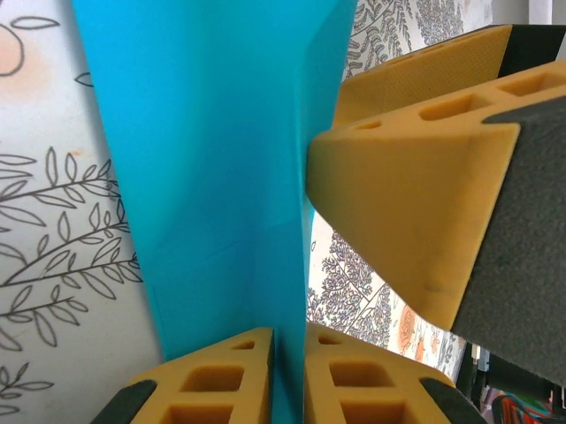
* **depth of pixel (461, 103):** 6.1 centimetres
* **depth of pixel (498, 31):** 11.3 centimetres
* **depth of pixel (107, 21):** 6.2 centimetres
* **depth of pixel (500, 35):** 11.3 centimetres
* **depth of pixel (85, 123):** 6.4 centimetres
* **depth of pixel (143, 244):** 7.2 centimetres
